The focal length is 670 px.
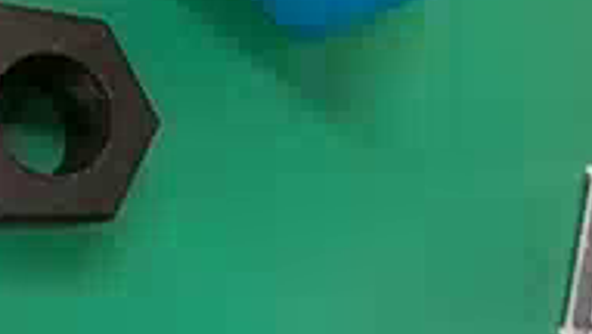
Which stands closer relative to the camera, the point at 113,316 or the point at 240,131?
the point at 113,316

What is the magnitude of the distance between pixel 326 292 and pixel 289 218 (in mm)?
53

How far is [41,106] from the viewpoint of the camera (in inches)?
11.89

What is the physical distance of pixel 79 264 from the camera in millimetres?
308

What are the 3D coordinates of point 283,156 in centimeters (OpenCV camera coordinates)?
(-0.8, -0.6, 40.1)

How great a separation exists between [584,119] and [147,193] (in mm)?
471

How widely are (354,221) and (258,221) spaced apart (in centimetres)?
7.8

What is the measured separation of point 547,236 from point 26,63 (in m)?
0.457

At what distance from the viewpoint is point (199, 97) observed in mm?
367

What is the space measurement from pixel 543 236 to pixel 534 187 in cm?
4.3

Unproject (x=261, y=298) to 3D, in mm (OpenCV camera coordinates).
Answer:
(-20, 75, 378)

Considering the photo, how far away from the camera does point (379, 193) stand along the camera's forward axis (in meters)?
0.453

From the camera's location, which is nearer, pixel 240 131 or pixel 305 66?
pixel 240 131

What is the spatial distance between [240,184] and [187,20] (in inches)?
3.77

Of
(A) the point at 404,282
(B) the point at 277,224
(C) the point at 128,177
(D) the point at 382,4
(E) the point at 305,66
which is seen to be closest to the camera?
(C) the point at 128,177

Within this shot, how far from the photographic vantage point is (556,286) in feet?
1.913

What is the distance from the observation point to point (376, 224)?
44.8 cm

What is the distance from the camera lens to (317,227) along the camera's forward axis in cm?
41.2

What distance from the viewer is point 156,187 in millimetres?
342

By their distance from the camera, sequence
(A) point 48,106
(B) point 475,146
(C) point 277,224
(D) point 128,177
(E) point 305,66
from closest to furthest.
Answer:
1. (D) point 128,177
2. (A) point 48,106
3. (C) point 277,224
4. (E) point 305,66
5. (B) point 475,146

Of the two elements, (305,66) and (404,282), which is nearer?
(305,66)

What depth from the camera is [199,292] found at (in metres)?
0.351

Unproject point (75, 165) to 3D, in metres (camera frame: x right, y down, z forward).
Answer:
(-0.095, -0.001, 0.282)
